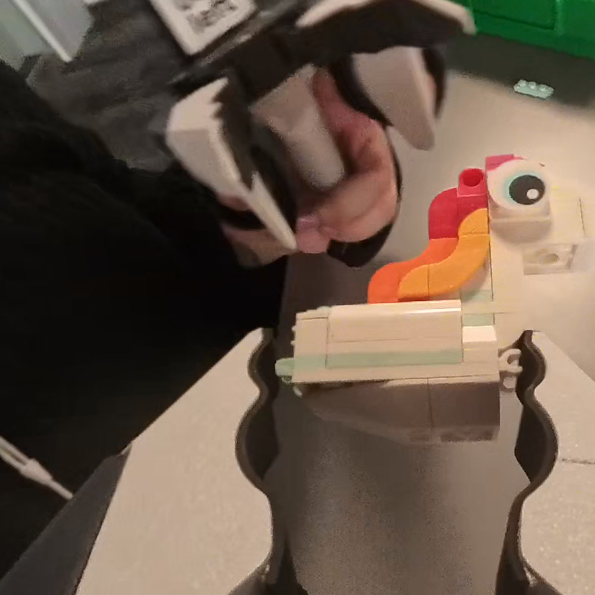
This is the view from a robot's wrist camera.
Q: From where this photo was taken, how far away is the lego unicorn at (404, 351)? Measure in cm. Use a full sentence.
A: The distance between the lens and the lego unicorn at (404, 351) is 12.1 cm.
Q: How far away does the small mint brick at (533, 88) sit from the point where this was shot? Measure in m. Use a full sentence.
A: The distance between the lens and the small mint brick at (533, 88) is 0.359 m.
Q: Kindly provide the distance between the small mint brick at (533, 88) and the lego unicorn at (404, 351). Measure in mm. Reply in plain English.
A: Straight-line distance, the small mint brick at (533, 88) to the lego unicorn at (404, 351): 312 mm.
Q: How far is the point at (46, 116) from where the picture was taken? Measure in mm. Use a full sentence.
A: The z-distance from the camera to the point at (46, 116) is 329 mm.
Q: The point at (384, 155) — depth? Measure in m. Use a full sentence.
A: The depth of the point at (384, 155) is 0.276 m.
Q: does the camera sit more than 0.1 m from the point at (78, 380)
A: yes
